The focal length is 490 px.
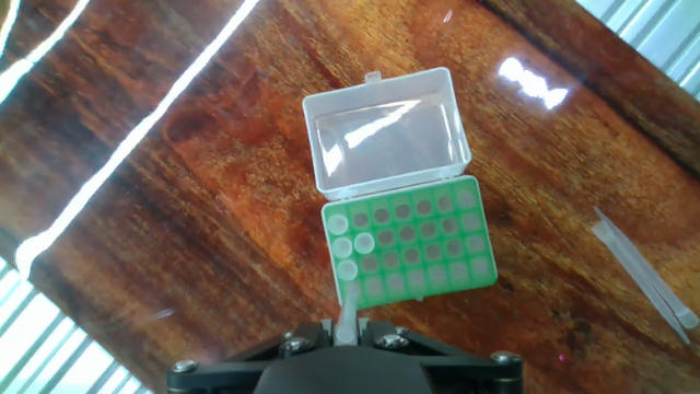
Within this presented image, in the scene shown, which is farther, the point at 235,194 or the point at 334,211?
the point at 235,194

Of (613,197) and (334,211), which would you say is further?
(613,197)

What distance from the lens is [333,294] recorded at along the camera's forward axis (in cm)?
52.1

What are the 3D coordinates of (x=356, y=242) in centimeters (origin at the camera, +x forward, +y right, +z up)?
(38.3, 0.2, -3.9)

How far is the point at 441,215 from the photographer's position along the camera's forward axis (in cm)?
38.5

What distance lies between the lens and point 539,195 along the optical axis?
0.513m

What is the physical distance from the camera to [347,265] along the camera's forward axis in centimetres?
38.2

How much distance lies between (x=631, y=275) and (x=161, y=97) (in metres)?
0.525

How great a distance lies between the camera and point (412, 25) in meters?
0.522

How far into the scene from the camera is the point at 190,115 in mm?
532

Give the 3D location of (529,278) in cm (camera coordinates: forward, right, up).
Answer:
(51.2, 18.2, -8.9)

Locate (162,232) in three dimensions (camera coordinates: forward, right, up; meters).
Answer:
(0.531, -0.205, -0.043)

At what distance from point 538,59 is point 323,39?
226 millimetres

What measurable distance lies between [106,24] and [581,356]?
0.610 meters

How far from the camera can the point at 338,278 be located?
1.262 feet

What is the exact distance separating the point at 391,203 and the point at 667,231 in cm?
31.5

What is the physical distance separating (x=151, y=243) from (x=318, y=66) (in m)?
0.261

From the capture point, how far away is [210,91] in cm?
53.1

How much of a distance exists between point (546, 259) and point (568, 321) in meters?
0.066

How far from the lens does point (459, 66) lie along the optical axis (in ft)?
1.703
